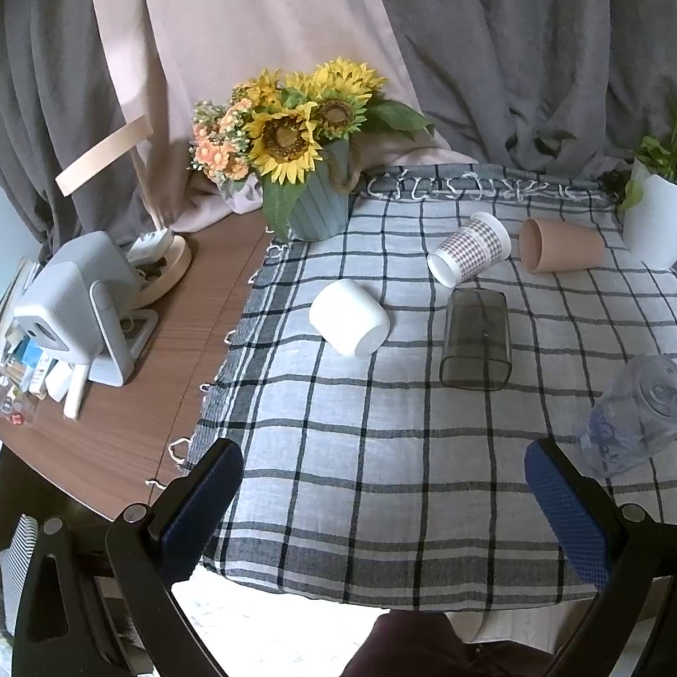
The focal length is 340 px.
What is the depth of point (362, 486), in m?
0.287
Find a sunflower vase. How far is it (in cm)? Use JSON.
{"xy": [314, 209], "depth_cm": 46.8}
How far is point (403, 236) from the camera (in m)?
0.502
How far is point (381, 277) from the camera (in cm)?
45.0
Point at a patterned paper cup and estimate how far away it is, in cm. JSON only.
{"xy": [469, 248], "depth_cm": 39.1}
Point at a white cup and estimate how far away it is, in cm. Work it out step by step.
Pixel: (349, 324)
Opposite edges: (320, 291), (379, 347)
Size in pixels = √((379 − 320)² + (347 − 291)²) = 81 px
True size ≈ 8.4 cm
Distance = focal length × true size / size in pixels = 340 × 8.4 / 81 = 35.3 cm
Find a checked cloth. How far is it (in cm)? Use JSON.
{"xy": [387, 456], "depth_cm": 30.2}
